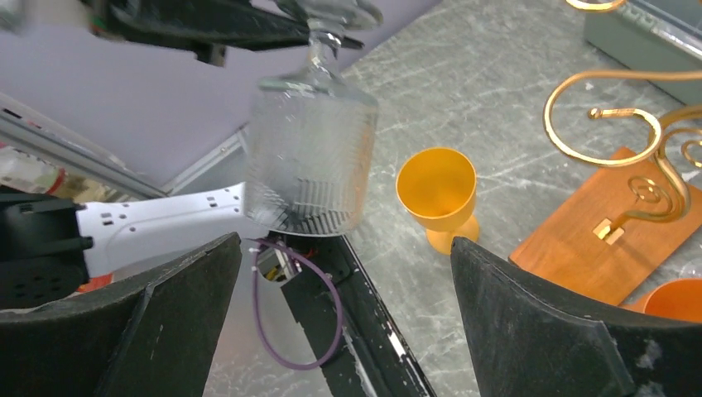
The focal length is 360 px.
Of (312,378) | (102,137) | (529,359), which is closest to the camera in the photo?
(529,359)

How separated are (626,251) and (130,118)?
0.763 metres

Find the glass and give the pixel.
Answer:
(310, 154)

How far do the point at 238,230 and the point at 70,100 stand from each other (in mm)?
370

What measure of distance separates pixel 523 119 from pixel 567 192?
0.432ft

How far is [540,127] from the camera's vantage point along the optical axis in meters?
0.534

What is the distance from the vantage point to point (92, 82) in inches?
21.38

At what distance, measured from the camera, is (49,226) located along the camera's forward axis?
0.326m

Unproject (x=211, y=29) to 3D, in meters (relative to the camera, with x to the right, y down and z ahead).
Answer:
(-0.070, -0.080, 0.170)

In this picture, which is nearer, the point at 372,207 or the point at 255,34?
the point at 255,34

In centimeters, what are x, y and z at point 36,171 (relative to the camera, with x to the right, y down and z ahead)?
(-61.8, -4.8, 68.3)

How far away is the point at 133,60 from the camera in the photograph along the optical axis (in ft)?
1.797

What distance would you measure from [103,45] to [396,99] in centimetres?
45.6

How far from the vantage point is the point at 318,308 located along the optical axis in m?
0.537

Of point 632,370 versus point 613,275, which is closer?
point 632,370

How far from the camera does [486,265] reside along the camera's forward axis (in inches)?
4.21

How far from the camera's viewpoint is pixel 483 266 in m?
0.108

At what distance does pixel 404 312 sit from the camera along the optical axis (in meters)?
0.501
